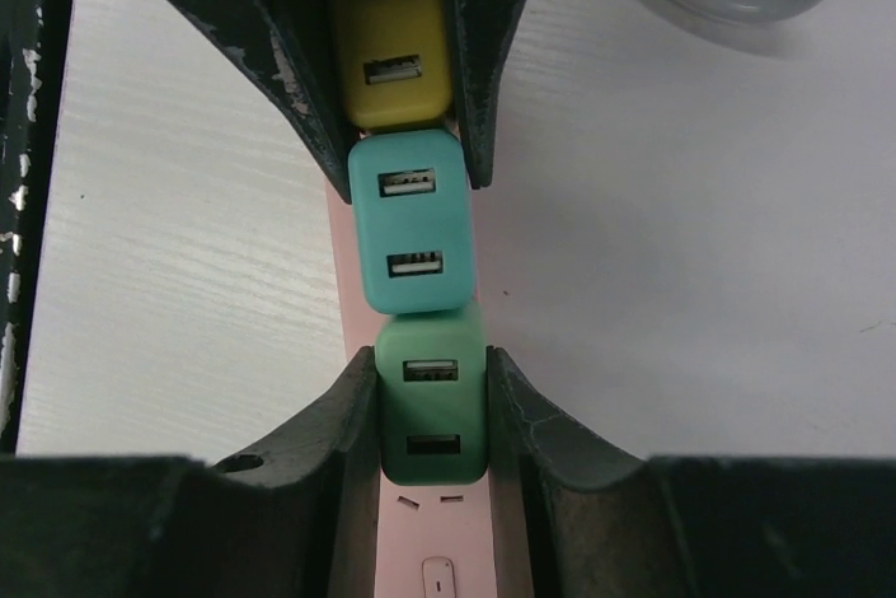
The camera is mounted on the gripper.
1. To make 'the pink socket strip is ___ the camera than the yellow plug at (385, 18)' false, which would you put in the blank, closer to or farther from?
closer to
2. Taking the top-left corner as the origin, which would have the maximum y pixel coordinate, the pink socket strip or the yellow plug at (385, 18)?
the pink socket strip
